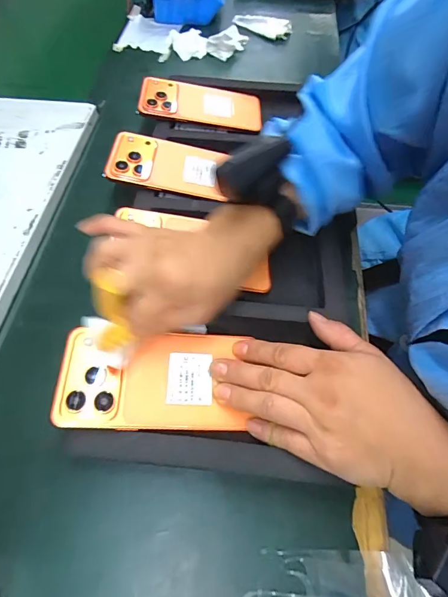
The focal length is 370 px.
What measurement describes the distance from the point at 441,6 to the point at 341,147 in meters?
0.112

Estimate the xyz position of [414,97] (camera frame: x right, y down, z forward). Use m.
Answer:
(0.140, -0.149, 0.254)

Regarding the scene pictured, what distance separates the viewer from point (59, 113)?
46.4 centimetres

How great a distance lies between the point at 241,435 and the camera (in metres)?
0.306

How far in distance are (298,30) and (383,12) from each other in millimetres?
438

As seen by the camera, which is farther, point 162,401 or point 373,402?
point 162,401

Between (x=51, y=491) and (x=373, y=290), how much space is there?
15.40 inches

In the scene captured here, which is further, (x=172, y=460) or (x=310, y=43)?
(x=310, y=43)

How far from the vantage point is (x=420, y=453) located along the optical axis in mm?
267

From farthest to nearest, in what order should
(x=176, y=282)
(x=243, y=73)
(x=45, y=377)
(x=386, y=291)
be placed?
(x=243, y=73) > (x=386, y=291) > (x=45, y=377) > (x=176, y=282)

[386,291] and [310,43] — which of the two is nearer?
[386,291]

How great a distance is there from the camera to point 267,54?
58.7 centimetres

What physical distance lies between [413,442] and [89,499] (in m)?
0.240

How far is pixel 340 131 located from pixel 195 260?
0.554ft

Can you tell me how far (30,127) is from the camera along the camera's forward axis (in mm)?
453

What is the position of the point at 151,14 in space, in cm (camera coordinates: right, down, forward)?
(-14.1, -54.6, 62.9)

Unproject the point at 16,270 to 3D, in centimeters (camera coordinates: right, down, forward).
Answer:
(-20.7, -3.1, 36.4)

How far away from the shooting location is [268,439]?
301 millimetres

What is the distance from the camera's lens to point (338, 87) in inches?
12.06

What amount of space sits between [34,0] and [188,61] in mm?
575

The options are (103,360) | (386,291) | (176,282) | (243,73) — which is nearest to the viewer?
(176,282)

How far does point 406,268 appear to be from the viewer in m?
0.309

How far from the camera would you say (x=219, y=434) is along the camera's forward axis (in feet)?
0.994
